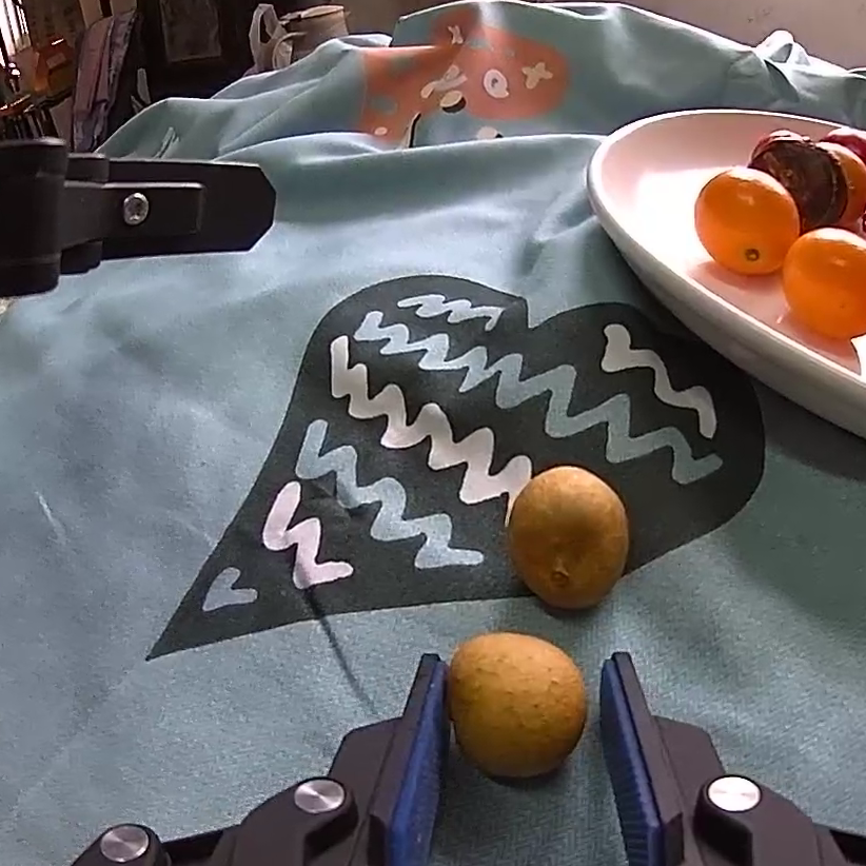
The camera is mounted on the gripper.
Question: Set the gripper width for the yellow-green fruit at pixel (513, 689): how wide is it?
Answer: 0.024 metres

